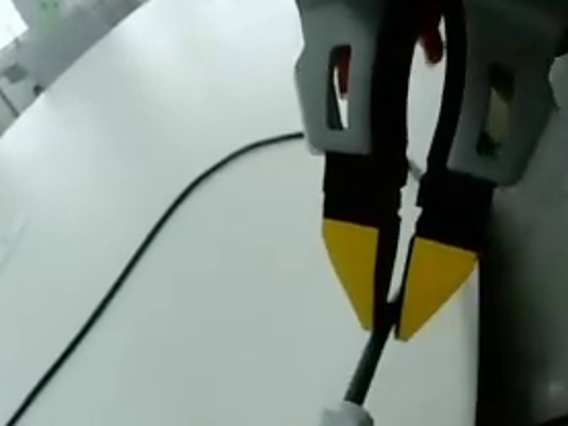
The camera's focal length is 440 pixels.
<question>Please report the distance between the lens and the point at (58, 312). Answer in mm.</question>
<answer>373 millimetres</answer>
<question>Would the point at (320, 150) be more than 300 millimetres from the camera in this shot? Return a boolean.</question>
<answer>False</answer>
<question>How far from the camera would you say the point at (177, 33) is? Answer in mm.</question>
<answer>940 millimetres</answer>
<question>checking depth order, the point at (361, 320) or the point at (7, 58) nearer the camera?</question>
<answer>The point at (361, 320)</answer>
